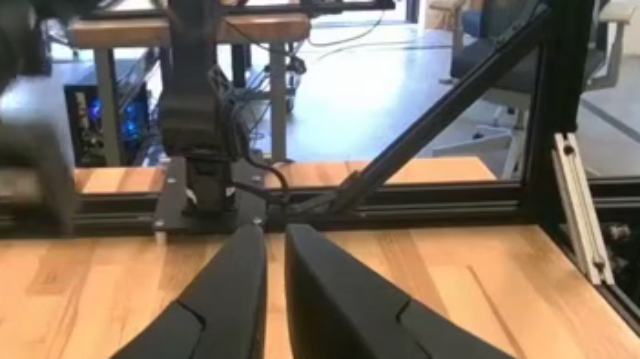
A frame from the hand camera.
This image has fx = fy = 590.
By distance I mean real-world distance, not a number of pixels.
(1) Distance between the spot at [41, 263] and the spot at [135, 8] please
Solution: 1547 millimeters
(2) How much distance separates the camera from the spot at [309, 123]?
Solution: 3076 millimeters
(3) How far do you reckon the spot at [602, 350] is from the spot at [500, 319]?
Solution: 76 millimeters
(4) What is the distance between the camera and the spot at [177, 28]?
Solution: 550 millimeters
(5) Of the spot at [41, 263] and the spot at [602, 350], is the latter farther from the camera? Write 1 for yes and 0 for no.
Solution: 0
